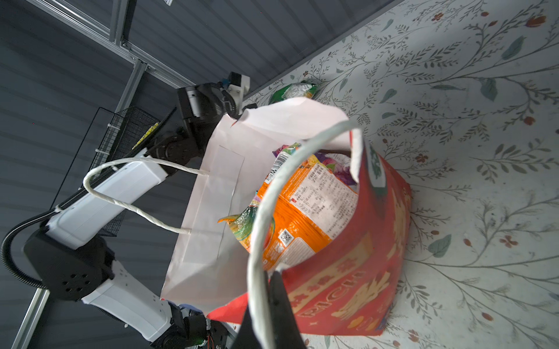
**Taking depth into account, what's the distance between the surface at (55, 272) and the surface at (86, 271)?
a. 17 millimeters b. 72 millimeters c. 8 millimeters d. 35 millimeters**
d

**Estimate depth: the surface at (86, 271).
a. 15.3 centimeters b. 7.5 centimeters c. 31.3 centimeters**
c

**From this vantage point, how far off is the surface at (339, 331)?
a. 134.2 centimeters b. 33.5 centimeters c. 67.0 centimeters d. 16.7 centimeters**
d

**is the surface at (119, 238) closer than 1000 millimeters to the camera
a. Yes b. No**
a

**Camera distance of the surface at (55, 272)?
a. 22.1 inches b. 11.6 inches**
b

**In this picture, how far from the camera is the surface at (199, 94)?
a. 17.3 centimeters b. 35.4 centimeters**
b

